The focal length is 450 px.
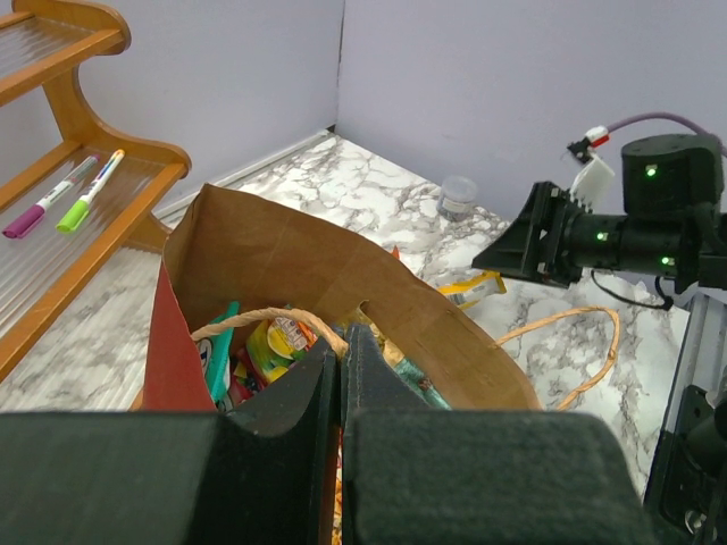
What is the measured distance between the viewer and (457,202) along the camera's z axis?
738 mm

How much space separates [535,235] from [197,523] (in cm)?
47.1

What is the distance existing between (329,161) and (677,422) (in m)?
0.67

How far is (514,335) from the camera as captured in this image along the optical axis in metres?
0.58

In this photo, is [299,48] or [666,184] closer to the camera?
[666,184]

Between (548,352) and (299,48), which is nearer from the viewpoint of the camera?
(548,352)

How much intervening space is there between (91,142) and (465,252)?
20.65 inches

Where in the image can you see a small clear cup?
(457, 196)

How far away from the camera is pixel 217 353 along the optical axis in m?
0.33

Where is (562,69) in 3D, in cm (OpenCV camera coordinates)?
(28.6, -30.6, 64.8)

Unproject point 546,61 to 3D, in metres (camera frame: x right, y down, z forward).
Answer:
(0.266, -0.321, 0.655)

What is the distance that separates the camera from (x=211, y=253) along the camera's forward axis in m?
0.31

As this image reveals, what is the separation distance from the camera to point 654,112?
0.61 meters

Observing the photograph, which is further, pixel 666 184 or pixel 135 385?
pixel 135 385

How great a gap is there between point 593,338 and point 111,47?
66.1cm

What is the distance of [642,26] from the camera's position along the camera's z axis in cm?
56.7

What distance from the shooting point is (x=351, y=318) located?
14.32 inches

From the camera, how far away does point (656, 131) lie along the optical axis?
0.62 m
